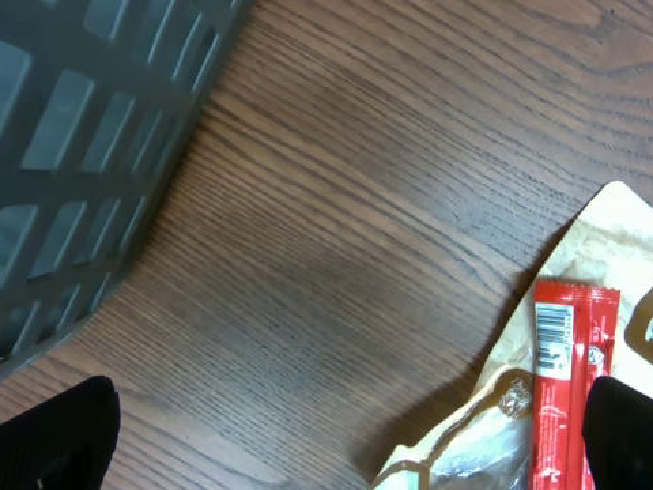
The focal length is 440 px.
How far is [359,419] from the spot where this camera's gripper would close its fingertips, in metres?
0.151

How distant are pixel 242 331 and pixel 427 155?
0.434ft

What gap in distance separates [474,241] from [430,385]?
78mm

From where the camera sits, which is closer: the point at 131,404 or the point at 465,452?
the point at 465,452

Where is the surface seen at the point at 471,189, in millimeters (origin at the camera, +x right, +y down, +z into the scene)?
(72, -27, 217)

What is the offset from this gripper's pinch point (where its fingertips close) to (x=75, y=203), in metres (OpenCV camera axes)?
(-0.084, -0.047, 0.050)

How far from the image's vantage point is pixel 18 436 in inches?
2.76

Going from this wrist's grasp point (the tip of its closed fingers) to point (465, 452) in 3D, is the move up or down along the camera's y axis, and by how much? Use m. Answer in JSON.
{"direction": "down", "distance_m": 0.065}

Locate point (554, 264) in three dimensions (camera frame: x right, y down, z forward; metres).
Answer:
(0.109, 0.009, 0.206)

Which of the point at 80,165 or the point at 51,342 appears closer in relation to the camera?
the point at 80,165

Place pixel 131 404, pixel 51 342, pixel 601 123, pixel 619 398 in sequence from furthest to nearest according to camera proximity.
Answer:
pixel 131 404 → pixel 601 123 → pixel 51 342 → pixel 619 398

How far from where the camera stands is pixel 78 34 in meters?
0.106

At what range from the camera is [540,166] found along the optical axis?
0.212m

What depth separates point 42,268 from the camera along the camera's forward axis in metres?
0.145

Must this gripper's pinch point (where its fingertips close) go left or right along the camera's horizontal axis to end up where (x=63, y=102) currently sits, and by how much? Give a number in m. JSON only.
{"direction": "left", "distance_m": 0.070}

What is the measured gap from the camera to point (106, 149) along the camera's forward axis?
14.8 cm

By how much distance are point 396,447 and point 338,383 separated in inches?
1.83

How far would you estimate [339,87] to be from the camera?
22.0 centimetres

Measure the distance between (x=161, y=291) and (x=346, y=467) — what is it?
13.8cm

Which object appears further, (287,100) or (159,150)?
(287,100)

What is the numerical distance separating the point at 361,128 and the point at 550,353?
5.42 inches

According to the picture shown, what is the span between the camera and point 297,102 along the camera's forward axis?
8.79 inches

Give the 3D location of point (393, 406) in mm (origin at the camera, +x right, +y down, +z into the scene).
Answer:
(36, 85, 231)

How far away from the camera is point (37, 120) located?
4.23 inches

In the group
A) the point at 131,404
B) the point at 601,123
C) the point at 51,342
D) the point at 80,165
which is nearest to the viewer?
the point at 80,165

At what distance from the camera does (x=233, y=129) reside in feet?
0.749

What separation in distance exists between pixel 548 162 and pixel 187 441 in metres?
0.242
